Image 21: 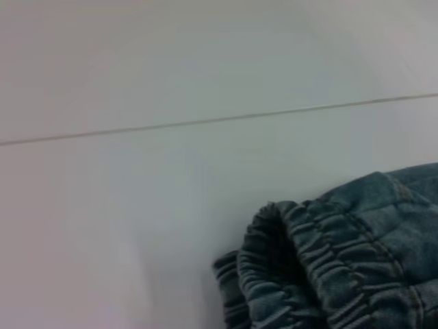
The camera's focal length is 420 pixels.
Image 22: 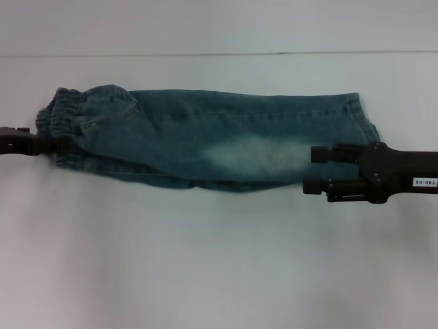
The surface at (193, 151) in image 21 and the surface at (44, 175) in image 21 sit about 11 centimetres from each other.
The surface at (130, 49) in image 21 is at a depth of 42 centimetres.
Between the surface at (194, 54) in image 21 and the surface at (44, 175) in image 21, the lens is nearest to the surface at (44, 175) in image 21.
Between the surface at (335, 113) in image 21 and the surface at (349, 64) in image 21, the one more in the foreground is the surface at (335, 113) in image 21.
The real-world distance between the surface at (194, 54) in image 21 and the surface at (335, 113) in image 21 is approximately 16 centimetres.
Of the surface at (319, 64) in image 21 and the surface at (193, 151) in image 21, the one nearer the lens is the surface at (193, 151) in image 21.
